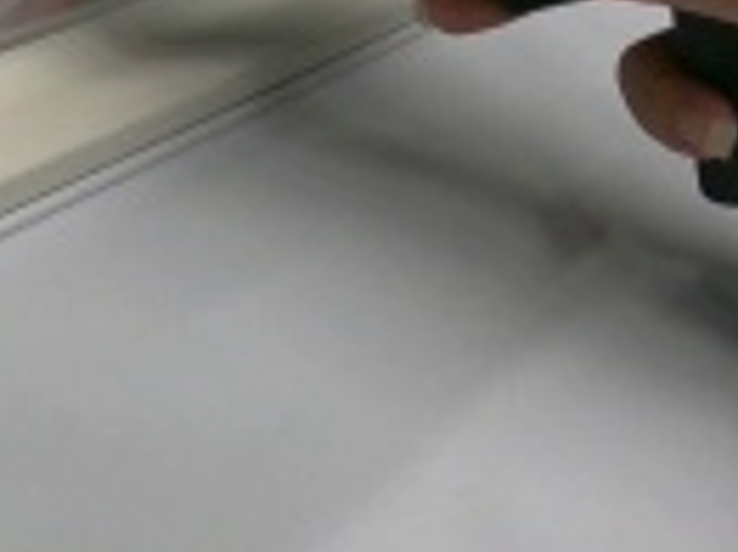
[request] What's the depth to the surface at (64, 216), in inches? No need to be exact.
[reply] About 10 inches.
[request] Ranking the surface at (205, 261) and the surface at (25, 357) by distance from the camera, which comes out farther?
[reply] The surface at (205, 261).
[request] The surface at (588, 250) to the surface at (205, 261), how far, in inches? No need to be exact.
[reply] About 4 inches.
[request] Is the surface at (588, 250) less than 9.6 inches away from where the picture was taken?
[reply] No.
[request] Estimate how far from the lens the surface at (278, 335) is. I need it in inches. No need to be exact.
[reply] About 10 inches.
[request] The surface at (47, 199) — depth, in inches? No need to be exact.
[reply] About 10 inches.
